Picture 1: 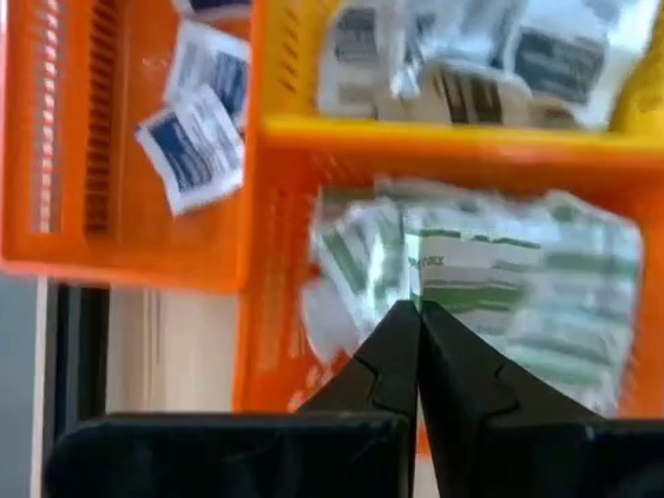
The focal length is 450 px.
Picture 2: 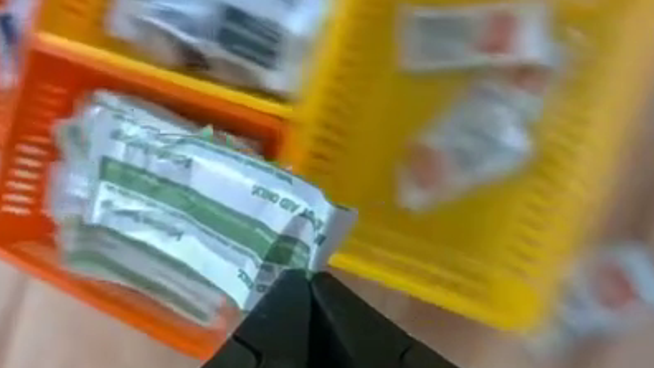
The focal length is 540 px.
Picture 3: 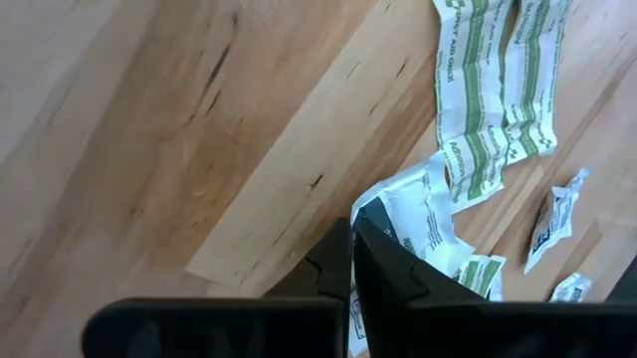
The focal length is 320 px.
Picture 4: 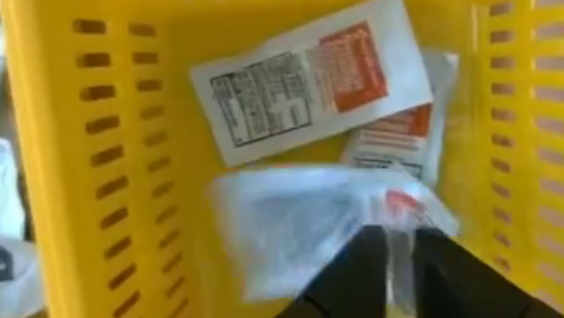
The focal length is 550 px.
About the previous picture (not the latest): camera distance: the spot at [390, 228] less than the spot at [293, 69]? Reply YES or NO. NO
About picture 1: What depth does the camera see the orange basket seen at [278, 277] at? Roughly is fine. Close to 19 centimetres.
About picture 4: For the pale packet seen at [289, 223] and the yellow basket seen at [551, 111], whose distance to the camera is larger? That's the pale packet.
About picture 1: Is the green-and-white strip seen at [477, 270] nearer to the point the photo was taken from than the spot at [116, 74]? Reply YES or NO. YES
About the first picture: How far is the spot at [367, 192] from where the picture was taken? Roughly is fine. About 19 centimetres from the camera.
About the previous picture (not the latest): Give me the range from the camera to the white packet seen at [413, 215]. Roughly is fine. Around 12 centimetres.
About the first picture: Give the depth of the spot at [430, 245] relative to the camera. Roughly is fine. The depth is 16 centimetres.
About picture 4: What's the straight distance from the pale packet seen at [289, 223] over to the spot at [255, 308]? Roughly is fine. I get 3 centimetres.
